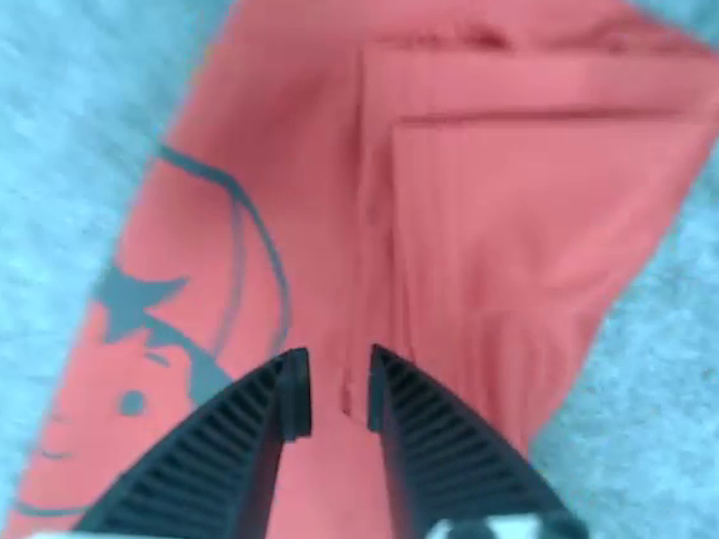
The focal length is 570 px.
### I'd like the distance from the camera to the point at (250, 494). No need to be exact. Say it as you would aloud.
nine centimetres

### I'd like the distance from the camera to the point at (212, 405). No need to be exact. Say it as you would aloud.
eleven centimetres

### I'd like the distance from the camera to the point at (212, 528). No need to be exact. Say it as you would aloud.
eight centimetres

### I'd like the distance from the camera to the point at (470, 461). No need to be exact. Say it as you would aloud.
nine centimetres

### I'd like the distance from the camera to the point at (165, 470). No need to be exact. Say it as you would aloud.
nine centimetres

### I'd like the distance from the camera to the point at (424, 447). No need to be exact. Say it as you would aloud.
ten centimetres

### How far do you reckon the point at (203, 442) is from the point at (212, 405)? No need to be exact. Say it as you would aloud.
one centimetre

### From where this photo was taken, how far away is the point at (203, 442)? No need to be exact. Say it as you would aloud.
ten centimetres

